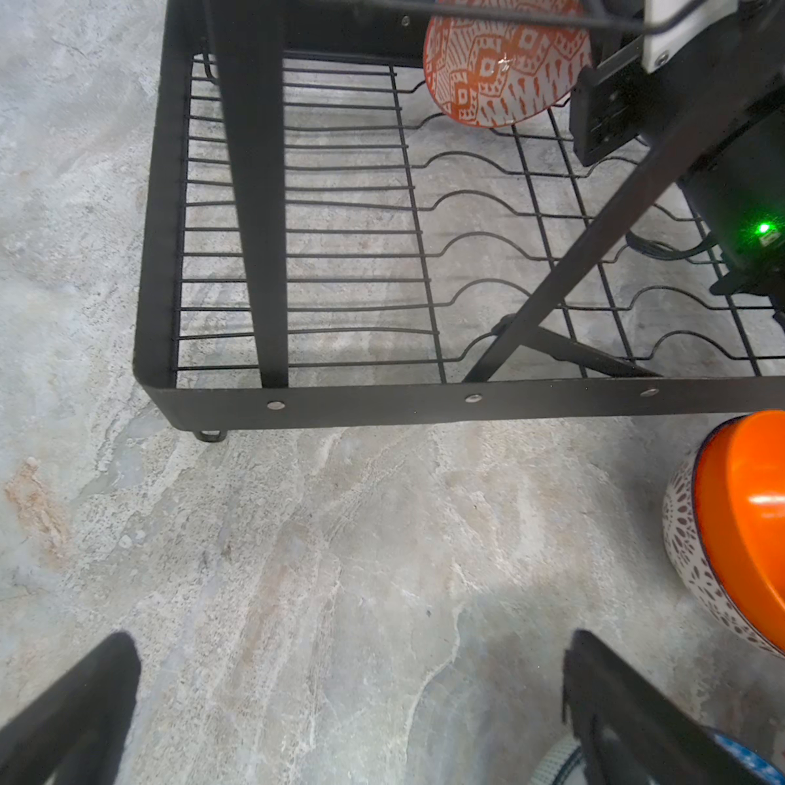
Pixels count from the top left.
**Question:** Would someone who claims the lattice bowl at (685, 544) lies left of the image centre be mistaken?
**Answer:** Yes.

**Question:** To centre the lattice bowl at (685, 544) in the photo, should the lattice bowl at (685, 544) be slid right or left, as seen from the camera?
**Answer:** Left.

